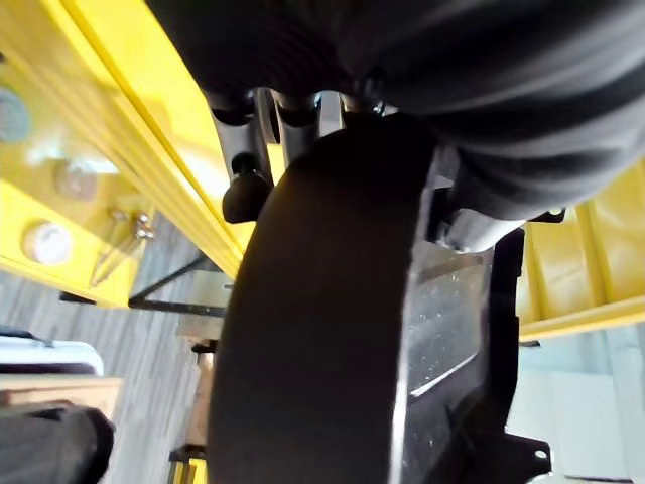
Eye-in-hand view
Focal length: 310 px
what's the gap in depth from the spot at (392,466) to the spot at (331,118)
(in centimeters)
6.5cm

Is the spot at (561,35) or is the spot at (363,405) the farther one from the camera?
the spot at (363,405)

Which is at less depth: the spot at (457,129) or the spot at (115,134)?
the spot at (457,129)

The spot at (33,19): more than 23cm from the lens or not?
no

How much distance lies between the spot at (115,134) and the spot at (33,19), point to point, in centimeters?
6.9cm

